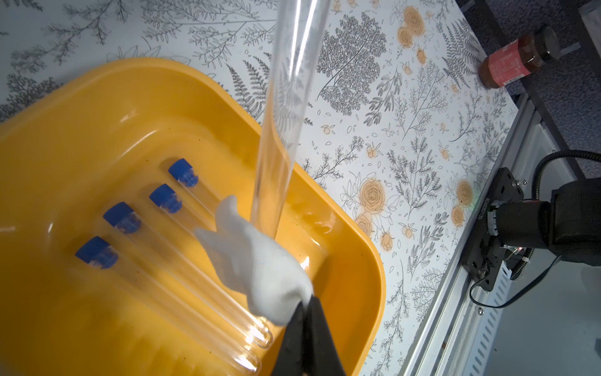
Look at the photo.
In camera coordinates, point x=155, y=131 has a depth of 17.2 cm.
From the viewpoint of this photo, the red label at x=516, y=58 is 33.5 cm away.
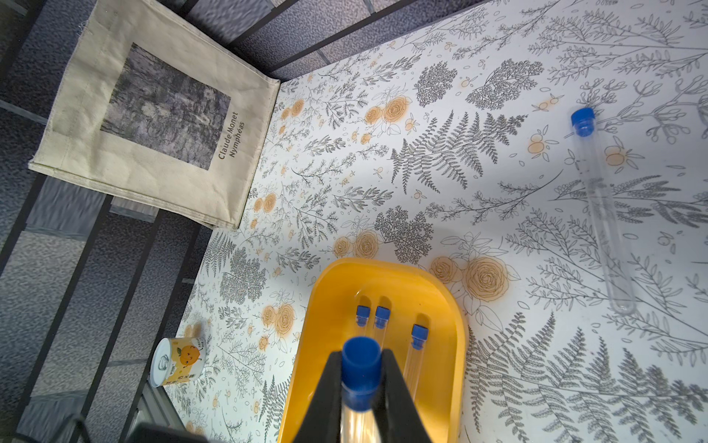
In camera coordinates, point x=510, y=115 has a depth of 26.8 cm.
From the viewpoint of this photo, the small orange-print can at x=178, y=360 is 44.2 cm away.
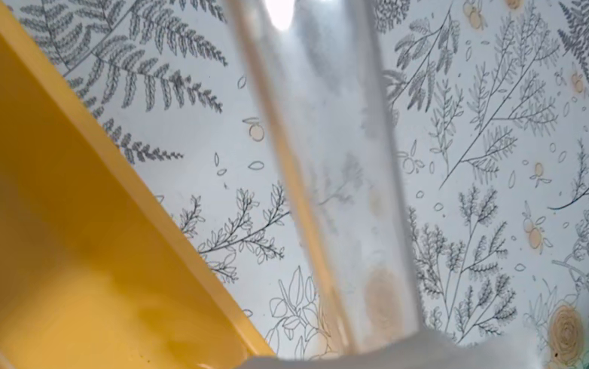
In camera coordinates, point x=513, y=103 has a depth of 34.9 cm.
From the viewpoint of this photo, point x=247, y=240 is 22.3 cm away.
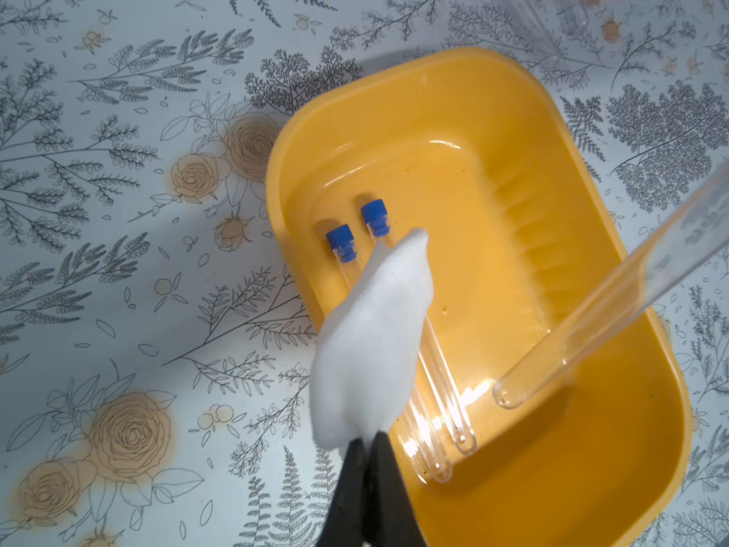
In camera coordinates, the tray at x=514, y=95 has a depth of 17.2 cm.
From the viewpoint of this photo, point x=640, y=377 is 17.8 cm away.
